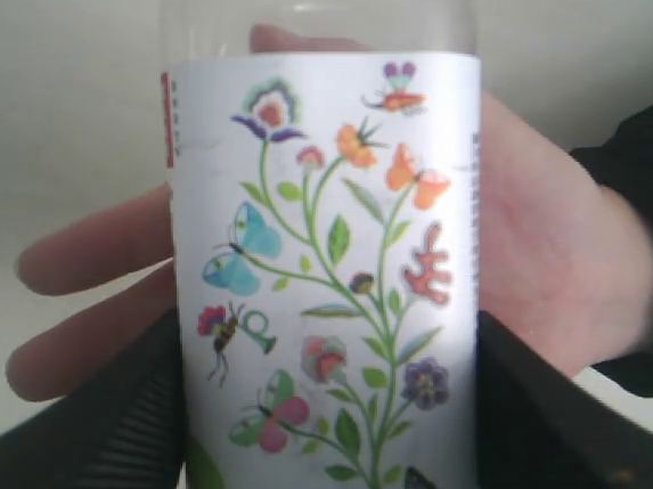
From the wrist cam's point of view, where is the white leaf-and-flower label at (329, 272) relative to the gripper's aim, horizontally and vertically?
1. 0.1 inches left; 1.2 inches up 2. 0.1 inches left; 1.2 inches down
1
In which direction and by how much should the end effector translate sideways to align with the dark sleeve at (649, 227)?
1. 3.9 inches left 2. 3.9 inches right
2
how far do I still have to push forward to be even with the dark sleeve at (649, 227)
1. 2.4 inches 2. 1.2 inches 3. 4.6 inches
1
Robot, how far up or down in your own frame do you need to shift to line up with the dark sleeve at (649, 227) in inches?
0.1 inches up
